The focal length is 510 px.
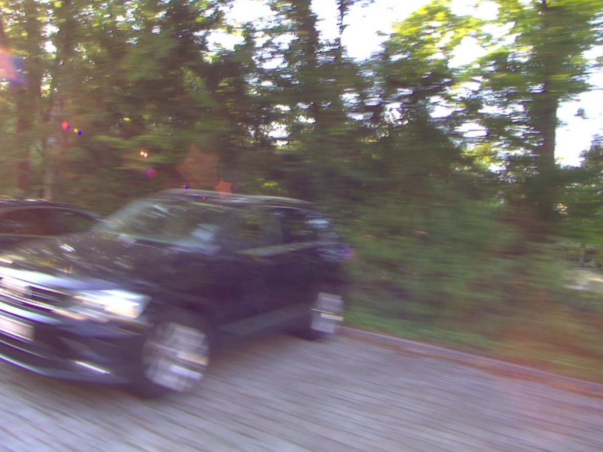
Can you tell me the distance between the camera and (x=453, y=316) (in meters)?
6.83

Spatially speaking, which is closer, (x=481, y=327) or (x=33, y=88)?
(x=481, y=327)

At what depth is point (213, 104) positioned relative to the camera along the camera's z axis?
9.76m

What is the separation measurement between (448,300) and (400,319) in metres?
0.68

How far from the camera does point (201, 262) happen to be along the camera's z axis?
394 centimetres

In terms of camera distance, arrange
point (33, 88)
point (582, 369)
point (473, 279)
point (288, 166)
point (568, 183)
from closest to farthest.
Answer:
point (582, 369), point (473, 279), point (568, 183), point (288, 166), point (33, 88)

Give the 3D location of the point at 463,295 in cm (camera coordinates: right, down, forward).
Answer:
(215, 90, 695)

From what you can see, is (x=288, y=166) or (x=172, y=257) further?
(x=288, y=166)

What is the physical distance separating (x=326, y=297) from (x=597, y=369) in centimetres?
297

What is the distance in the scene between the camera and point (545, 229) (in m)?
8.46

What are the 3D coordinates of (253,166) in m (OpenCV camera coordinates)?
(-0.92, -1.07, 9.44)

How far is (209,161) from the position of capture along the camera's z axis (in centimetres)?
918

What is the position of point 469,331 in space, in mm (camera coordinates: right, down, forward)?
(2121, 1299, 6614)

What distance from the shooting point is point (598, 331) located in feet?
20.9

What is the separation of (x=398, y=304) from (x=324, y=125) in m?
3.25

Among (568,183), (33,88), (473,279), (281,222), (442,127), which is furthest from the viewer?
(33,88)

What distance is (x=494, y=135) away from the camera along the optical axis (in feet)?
26.2

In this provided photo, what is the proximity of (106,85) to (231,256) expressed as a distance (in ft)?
19.5

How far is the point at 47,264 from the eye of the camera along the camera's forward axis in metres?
3.44

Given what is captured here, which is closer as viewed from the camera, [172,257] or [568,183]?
[172,257]

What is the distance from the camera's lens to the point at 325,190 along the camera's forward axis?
9120mm

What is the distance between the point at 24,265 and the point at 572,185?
760cm

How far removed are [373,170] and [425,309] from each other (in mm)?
2911
